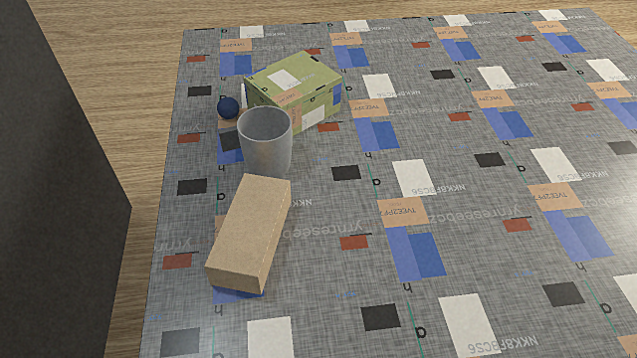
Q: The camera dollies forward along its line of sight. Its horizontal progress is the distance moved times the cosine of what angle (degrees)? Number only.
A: 49
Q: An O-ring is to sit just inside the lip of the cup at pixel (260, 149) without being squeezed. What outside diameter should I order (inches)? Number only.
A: 3
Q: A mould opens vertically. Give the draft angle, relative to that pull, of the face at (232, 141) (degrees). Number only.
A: 0
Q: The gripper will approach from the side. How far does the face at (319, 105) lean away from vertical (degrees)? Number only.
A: 0
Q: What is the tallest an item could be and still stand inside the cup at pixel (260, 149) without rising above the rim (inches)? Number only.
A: 4
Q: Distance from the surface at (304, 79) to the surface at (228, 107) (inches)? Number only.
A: 6
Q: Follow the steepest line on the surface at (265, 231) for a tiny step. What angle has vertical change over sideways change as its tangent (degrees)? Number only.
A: 0
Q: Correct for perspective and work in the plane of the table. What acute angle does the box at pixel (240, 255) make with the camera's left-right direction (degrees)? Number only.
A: 78
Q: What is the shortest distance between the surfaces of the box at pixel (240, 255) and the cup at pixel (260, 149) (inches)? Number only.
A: 1
